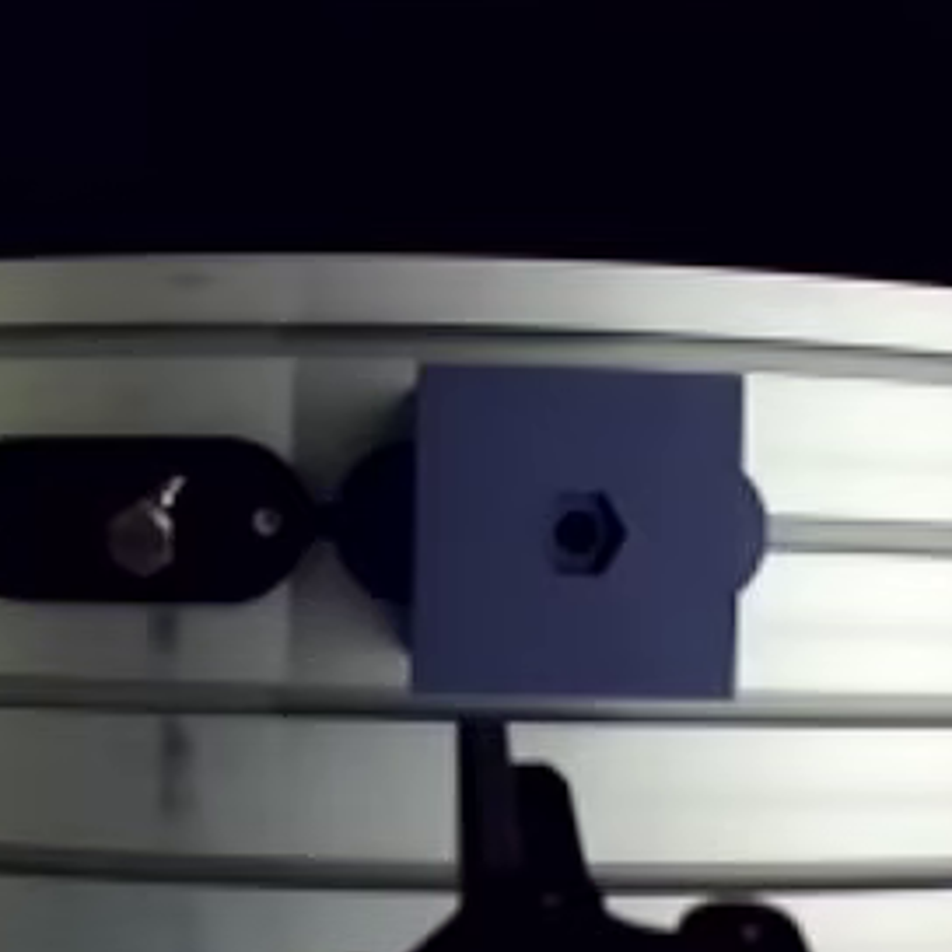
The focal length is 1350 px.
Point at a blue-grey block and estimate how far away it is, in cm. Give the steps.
Location: (586, 544)
Endpoints: (586, 369), (586, 694)
Apparent span = 694 − 369 = 325 px
True span ≈ 7.3 cm
Depth = focal length × true span ÷ apparent span = 1350 × 7.3 ÷ 325 = 30.3 cm
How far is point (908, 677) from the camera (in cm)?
37.1
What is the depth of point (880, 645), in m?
0.371
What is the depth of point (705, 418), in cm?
29.7
